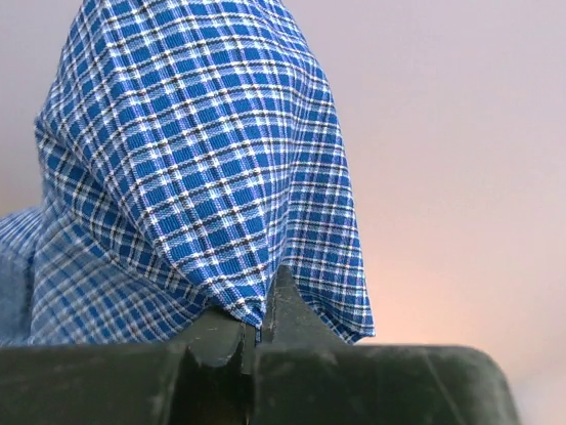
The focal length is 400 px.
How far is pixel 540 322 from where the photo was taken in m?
0.640

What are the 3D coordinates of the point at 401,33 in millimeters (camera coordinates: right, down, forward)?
(95, -143, 323)

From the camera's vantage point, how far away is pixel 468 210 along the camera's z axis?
458 mm

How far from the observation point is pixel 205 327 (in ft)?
0.279

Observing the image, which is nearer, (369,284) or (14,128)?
(14,128)

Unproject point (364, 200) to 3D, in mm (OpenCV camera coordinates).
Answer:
(89, -13, 436)

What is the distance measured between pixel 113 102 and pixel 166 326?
6.2 cm

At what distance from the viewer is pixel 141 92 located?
9.9 centimetres

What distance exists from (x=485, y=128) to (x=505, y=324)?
401 millimetres

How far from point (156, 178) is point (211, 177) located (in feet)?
0.043

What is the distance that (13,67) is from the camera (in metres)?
0.317

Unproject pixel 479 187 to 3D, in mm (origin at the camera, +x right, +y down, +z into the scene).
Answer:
(215, -27, 436)

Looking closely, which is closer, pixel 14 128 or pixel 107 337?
pixel 107 337

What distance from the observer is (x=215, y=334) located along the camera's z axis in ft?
0.264

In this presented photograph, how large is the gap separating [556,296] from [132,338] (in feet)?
2.173

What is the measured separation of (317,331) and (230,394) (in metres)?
0.023

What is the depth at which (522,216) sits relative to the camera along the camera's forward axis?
472mm

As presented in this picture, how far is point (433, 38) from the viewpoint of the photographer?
1.074 ft

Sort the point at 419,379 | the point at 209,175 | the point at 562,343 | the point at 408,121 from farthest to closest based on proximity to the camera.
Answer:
the point at 562,343, the point at 408,121, the point at 209,175, the point at 419,379

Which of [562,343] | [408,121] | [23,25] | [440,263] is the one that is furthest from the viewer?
[562,343]

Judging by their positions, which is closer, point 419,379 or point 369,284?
point 419,379

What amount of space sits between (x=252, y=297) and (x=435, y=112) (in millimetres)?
331

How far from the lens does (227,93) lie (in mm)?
102
